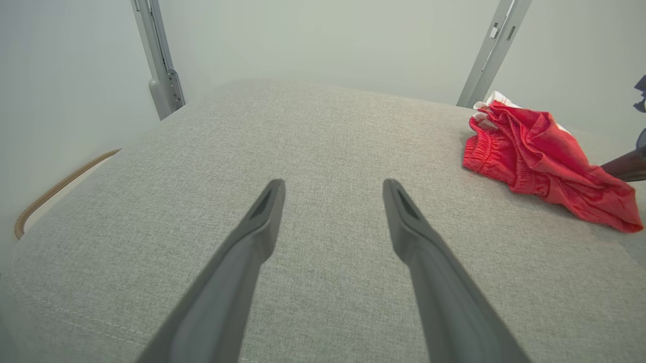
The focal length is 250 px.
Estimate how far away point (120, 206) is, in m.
0.23
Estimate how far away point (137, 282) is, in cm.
18.3
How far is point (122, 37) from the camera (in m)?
0.60
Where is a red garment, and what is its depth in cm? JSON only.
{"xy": [528, 154], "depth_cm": 24.8}
